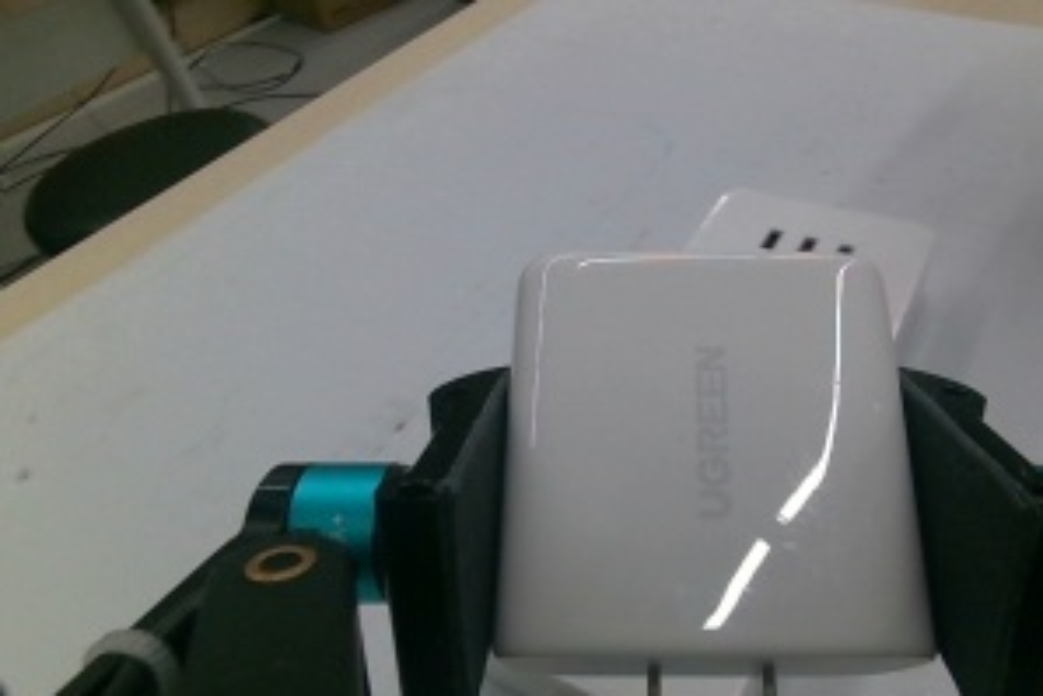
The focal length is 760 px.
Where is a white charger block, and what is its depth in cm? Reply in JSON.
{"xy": [708, 540], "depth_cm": 9.0}
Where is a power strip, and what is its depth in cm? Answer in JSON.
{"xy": [757, 222], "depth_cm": 30.3}
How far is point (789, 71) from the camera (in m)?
0.445
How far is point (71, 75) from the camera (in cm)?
149.2
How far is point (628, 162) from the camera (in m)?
0.396
